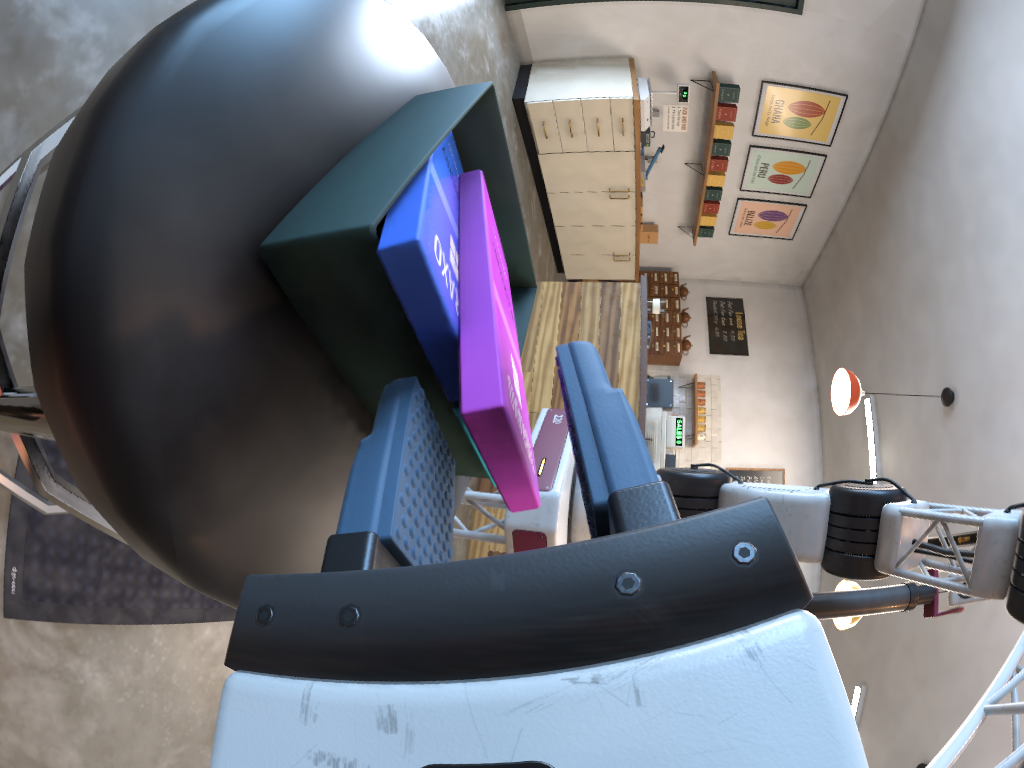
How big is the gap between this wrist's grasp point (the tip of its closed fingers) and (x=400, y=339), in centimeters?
3.6

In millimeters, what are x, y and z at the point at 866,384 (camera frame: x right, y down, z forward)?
(3361, 5, 3311)

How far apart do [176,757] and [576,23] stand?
13.606 ft

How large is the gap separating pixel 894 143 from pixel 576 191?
9.569ft

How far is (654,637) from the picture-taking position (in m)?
0.050

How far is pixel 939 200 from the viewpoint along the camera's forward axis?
1957 millimetres

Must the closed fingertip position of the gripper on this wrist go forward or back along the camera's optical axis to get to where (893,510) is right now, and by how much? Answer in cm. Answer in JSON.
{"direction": "forward", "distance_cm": 30.2}

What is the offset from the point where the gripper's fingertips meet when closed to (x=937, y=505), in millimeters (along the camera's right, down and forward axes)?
(608, 165, 282)

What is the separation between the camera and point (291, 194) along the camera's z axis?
12.1cm

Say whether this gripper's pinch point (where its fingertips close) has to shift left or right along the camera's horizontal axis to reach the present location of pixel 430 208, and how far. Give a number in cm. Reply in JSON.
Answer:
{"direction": "left", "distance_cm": 1.8}

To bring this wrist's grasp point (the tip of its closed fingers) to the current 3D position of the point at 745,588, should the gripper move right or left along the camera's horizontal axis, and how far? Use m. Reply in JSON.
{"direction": "right", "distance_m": 0.036}

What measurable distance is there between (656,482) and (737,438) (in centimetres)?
519.0

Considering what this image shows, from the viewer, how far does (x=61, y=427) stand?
0.084 meters

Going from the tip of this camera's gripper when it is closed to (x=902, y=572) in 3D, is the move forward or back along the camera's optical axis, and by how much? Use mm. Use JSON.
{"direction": "forward", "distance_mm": 261}

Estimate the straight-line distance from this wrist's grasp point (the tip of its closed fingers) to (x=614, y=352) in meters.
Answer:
2.476

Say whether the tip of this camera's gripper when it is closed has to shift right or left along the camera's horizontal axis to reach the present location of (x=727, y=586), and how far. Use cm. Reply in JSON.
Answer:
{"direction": "right", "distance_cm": 3.3}

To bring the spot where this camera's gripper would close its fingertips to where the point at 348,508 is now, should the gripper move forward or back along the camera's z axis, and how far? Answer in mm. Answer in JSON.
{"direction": "back", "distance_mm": 44}

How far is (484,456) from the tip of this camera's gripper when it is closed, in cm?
1.9

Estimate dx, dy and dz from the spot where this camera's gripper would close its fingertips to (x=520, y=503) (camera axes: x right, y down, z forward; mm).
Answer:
(6, 31, 10)

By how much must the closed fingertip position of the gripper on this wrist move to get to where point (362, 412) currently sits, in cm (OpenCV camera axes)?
(-5.4, 0.3, 3.4)
